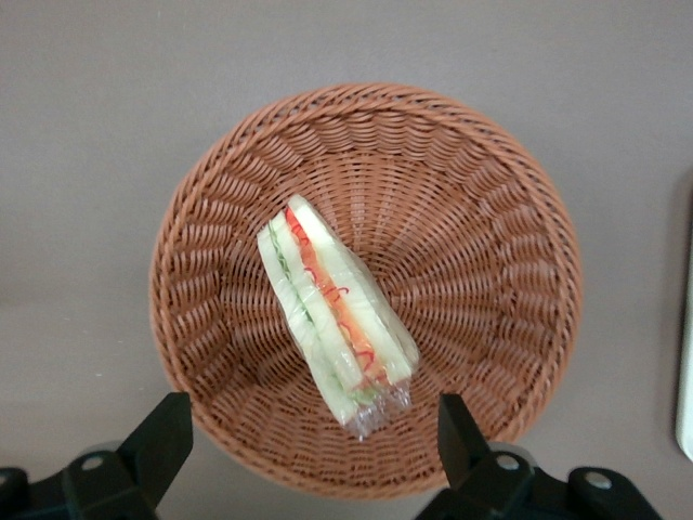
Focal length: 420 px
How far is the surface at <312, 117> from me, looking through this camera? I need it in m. About 0.258 m from the camera.
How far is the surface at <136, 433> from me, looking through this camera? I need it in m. About 0.118 m from the camera.
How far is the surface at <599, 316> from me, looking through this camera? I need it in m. About 0.345 m from the camera.
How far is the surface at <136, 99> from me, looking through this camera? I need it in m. About 0.309 m from the camera.
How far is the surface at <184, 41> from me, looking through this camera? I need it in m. About 0.302 m from the camera.
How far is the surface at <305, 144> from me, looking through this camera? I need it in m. About 0.288 m from the camera.
